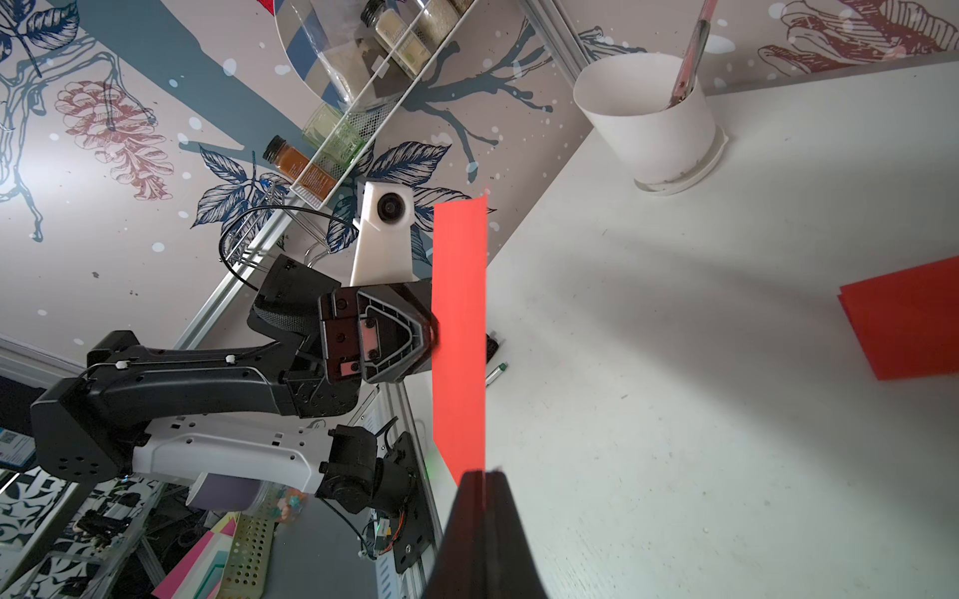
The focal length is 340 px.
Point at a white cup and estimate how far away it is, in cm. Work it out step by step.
Position in the image: (661, 140)
Endpoints: (610, 57), (695, 168)
Size in pixels = sqrt((695 - 610)**2 + (168 - 57)**2) = 140 px
True size ~ 17.8 cm
Depth = focal length * true size / size in pixels = 340 * 17.8 / 140 = 43.2 cm
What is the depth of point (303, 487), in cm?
40.8
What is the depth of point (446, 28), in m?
0.546
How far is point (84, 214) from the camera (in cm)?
54.2
